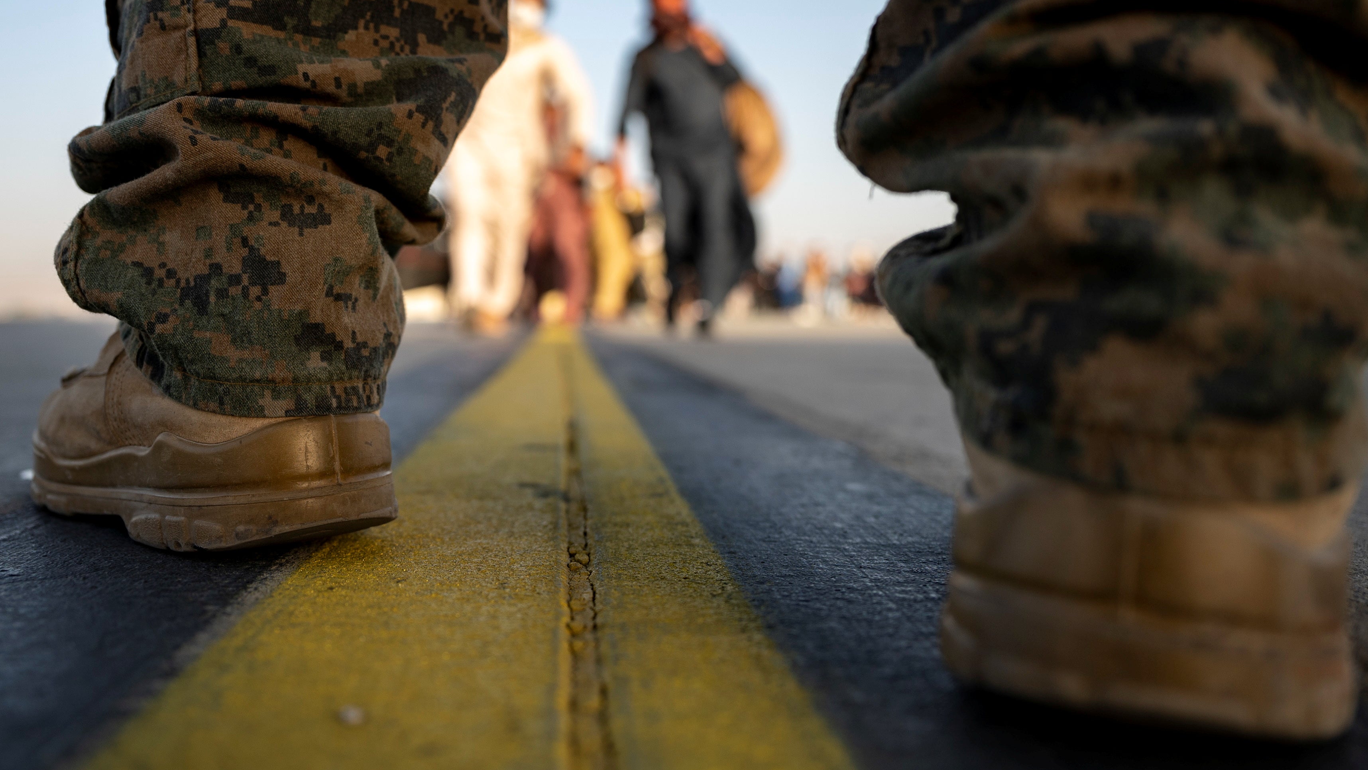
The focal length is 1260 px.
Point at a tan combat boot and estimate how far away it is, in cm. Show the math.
Pixel: (1151, 603)
Edge pixels: (952, 572), (1346, 637)
Apparent size = √((1346 - 952)² + (637 - 572)²) = 399 px
True size ≈ 10.1 cm
Depth = focal length · true size / apparent size = 1260 · 10.1 / 399 = 31.9 cm
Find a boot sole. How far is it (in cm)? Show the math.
Pixel: (1145, 660)
Edge pixels: (939, 629), (1356, 698)
Apparent size = √((1356 - 939)² + (698 - 629)²) = 423 px
True size ≈ 10.6 cm
Depth = focal length · true size / apparent size = 1260 · 10.6 / 423 = 31.6 cm
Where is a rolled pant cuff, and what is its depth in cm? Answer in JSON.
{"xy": [1193, 455], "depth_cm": 32.3}
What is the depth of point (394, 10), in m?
0.550
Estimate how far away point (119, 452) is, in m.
0.536
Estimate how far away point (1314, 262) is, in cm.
32.0
